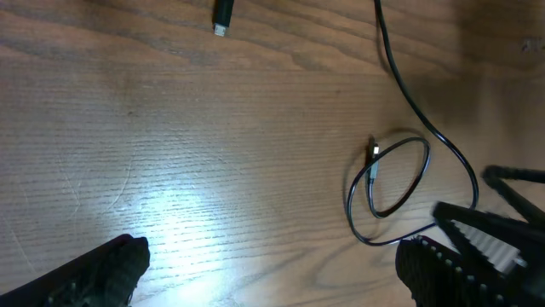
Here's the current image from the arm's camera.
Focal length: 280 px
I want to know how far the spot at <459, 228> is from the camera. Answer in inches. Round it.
Close to 8 in.

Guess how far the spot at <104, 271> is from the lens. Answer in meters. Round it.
Somewhere near 0.08 m.

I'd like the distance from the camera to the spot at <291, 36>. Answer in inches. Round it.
It's 8 in away.

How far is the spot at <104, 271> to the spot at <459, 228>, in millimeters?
Roughly 234 mm.

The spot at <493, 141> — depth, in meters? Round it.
The spot at <493, 141> sits about 0.37 m away.

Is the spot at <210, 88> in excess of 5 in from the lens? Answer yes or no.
yes

